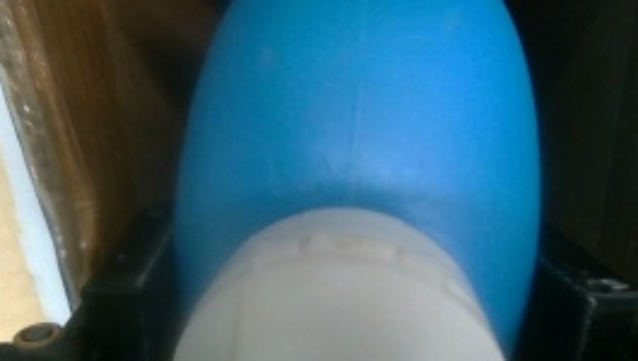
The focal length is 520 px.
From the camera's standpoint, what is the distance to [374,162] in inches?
2.81

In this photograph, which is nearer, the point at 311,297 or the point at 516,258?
the point at 311,297

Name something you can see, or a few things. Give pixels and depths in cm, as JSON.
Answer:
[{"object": "blue bottle", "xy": [362, 172], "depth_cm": 7.1}]

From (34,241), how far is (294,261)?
10.63 inches

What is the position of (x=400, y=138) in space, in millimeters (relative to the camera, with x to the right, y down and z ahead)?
(11, -6, 72)

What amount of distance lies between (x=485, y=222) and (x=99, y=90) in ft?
0.22

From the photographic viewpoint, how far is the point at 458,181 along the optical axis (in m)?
0.07

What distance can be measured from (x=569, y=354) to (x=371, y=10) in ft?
0.19

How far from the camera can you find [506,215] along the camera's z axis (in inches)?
3.06

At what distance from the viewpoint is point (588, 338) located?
7.4cm

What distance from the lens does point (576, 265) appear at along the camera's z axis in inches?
3.18

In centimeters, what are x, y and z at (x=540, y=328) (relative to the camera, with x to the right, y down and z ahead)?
(3.5, 2.4, 8.4)

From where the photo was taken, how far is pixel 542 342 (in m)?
0.08

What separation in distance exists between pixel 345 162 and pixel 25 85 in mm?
46

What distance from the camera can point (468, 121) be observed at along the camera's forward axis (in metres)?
0.07

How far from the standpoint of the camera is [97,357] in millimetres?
69
